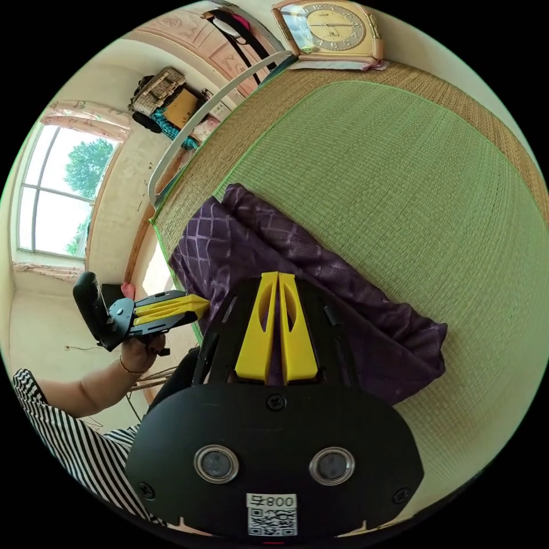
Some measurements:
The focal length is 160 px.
Is the spot at pixel (x=388, y=204) nearer to the camera than the spot at pixel (x=337, y=159), or the other way round?
Answer:
the spot at pixel (x=388, y=204)
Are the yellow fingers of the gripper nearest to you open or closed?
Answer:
The yellow fingers are closed, with their tips together.
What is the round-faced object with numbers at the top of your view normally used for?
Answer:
Telling the time
How far into the scene is the spot at pixel (x=374, y=289), counting from the camera in millimetres?
Answer:
124 millimeters
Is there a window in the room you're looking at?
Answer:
Yes, there is a window on the left side of the view.
Which is closest to the camera between the spot near (x=354, y=303) and the spot at pixel (x=209, y=249)?
Answer:
the spot near (x=354, y=303)
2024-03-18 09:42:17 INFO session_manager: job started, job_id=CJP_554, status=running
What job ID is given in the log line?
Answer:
The job ID is CJP_554.
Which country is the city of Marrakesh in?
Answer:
Morocco
What distance is the spot at pixel (x=202, y=373) from the camera at in millimetres?
Answer:
59 millimeters
